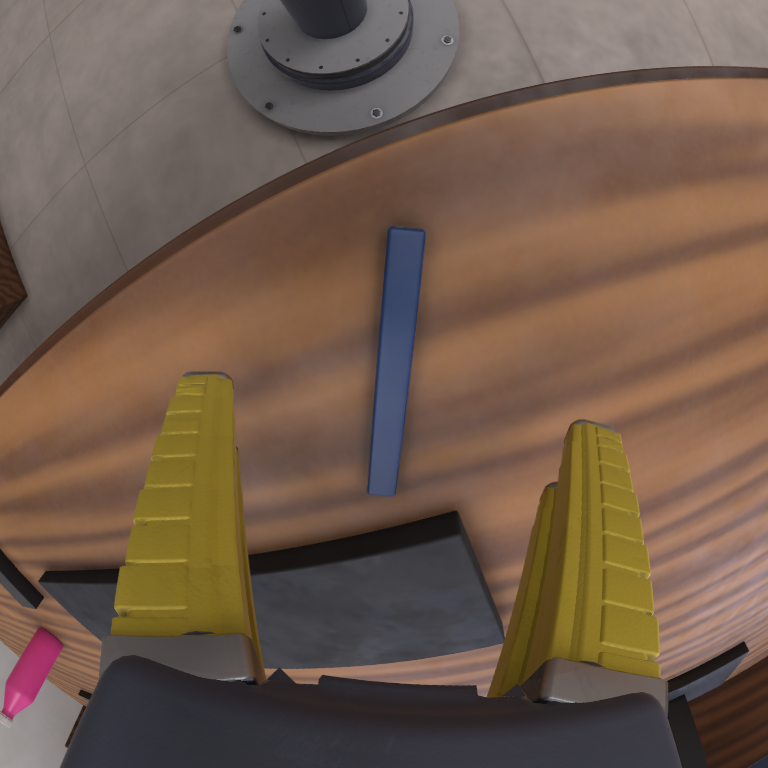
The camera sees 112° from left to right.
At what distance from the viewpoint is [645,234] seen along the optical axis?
0.151 metres

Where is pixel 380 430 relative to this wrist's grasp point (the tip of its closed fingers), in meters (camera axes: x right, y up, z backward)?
(-0.007, 0.001, -0.048)

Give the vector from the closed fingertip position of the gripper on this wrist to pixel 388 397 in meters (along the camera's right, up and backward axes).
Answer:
(-0.003, 0.017, -0.040)

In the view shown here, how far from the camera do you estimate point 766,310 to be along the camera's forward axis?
157 millimetres

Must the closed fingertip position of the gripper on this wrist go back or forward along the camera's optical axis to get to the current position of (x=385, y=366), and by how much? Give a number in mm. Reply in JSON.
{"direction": "forward", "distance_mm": 33}

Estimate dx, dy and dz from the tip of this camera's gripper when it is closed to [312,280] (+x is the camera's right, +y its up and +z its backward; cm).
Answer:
(-3.8, 7.0, -2.8)

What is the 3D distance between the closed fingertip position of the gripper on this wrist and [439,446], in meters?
0.067

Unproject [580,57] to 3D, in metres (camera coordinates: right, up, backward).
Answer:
(0.476, 0.791, -0.633)

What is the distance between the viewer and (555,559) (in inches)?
3.16

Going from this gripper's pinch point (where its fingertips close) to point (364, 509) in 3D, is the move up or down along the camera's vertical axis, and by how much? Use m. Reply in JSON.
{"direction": "down", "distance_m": 0.052}

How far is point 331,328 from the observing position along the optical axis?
18.2 cm

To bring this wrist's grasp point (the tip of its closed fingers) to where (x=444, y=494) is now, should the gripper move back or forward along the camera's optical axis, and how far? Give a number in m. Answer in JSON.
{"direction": "forward", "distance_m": 0.076}

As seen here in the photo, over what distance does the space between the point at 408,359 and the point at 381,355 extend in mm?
12

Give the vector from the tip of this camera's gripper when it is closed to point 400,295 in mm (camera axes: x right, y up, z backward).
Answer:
(2, 61, -19)

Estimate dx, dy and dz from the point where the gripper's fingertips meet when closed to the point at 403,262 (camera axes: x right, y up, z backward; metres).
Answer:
(0.003, 0.074, -0.013)

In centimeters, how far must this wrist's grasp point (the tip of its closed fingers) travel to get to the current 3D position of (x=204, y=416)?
7.1

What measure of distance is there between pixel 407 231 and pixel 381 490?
13.3 cm

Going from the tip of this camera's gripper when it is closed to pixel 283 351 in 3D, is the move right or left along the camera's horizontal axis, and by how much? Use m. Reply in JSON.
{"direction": "left", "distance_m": 0.055}

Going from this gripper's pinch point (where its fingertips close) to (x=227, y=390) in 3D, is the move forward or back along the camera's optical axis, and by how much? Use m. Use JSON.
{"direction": "back", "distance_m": 0.021}
